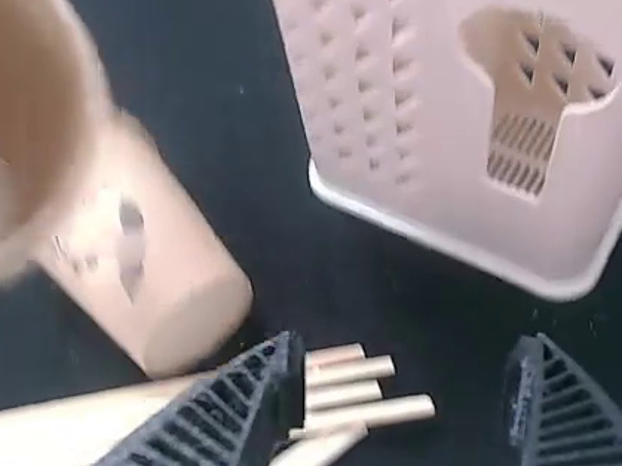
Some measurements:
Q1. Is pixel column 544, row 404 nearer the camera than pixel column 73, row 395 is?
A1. yes

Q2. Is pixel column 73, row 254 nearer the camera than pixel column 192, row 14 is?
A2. yes

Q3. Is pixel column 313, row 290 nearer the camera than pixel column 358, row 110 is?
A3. no

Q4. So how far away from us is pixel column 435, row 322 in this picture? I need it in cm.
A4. 27.6 centimetres

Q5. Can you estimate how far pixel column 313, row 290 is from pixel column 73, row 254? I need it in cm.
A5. 9.9 centimetres

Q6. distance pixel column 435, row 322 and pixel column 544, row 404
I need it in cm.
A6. 17.4 centimetres

